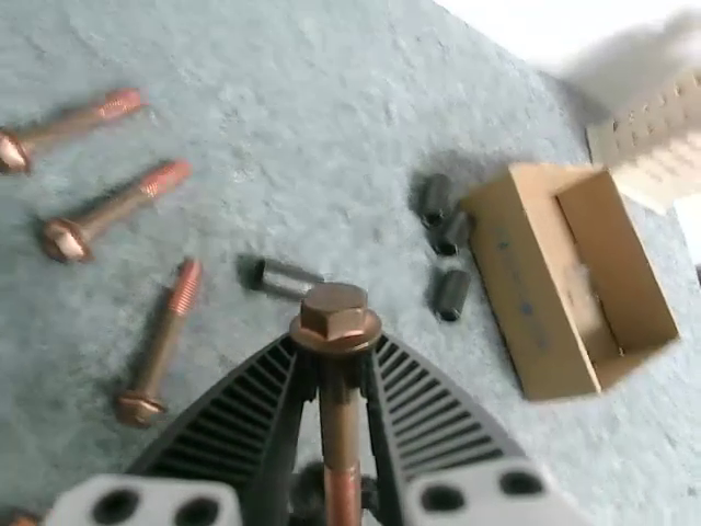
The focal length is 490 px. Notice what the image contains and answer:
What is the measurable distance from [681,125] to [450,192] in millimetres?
282

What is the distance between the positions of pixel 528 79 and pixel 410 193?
10.20 inches

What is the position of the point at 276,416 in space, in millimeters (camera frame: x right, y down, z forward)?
(-14, 29, 95)

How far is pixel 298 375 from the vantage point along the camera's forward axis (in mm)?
110

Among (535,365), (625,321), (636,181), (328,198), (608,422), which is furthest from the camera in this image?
(636,181)

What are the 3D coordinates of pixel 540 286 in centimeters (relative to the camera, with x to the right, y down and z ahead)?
(12.1, 1.5, 31.7)

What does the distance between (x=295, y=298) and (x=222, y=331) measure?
0.131 ft

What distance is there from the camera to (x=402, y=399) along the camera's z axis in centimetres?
9.5

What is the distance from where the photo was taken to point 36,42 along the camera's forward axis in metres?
0.22

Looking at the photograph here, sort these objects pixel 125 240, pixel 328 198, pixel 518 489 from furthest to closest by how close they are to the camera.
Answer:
pixel 328 198 > pixel 125 240 > pixel 518 489

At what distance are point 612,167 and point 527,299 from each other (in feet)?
0.90

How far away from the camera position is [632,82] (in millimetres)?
557

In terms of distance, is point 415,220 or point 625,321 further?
point 625,321

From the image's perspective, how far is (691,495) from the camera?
16.34 inches

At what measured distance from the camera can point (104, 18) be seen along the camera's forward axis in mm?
246

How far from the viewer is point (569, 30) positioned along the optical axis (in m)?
0.48

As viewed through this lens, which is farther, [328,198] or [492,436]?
[328,198]

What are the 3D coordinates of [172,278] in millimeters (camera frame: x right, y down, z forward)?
(-80, 7, 223)

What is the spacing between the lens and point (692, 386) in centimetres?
48.6

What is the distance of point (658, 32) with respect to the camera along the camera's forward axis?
1.605 ft

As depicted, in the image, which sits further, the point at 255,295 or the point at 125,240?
the point at 255,295

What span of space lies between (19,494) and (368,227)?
211 millimetres

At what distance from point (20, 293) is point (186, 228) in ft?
0.24
